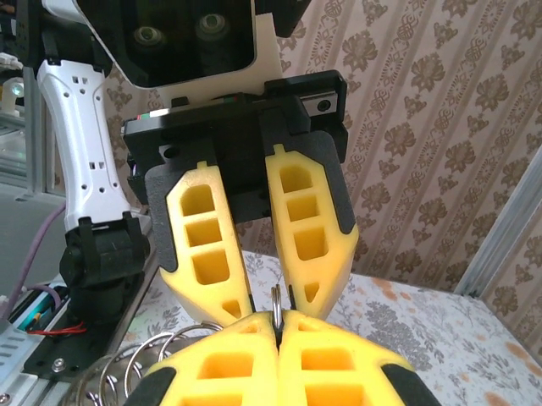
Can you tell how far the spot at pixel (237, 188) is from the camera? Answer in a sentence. The distance from the camera to the spot at pixel (237, 188) is 16 cm.
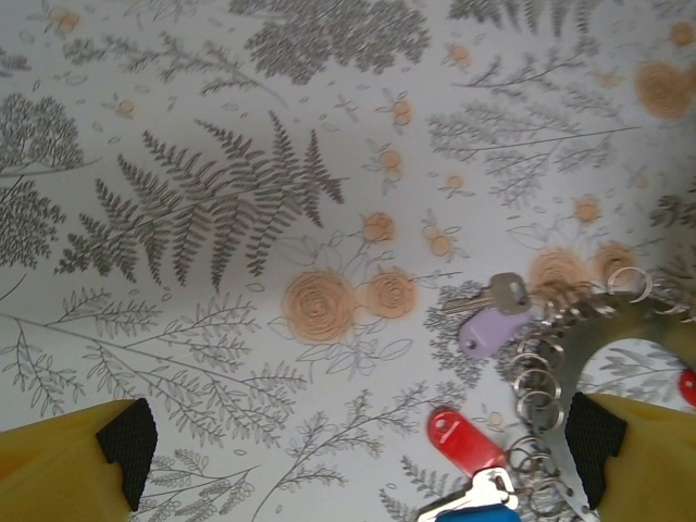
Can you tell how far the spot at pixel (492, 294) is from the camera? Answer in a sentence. The distance from the camera to the spot at pixel (492, 294) is 25 cm.
